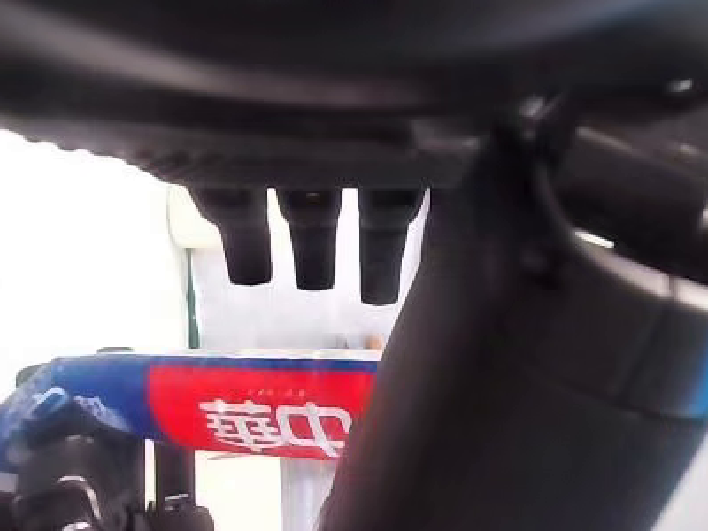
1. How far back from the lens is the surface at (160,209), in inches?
20.9 inches
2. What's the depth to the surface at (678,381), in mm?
46 millimeters
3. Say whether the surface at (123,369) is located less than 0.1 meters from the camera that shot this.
nope
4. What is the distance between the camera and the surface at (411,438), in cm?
6.2 centimeters
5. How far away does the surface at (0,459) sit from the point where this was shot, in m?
0.168 meters
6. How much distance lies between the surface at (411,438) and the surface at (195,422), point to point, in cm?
11.2 centimeters
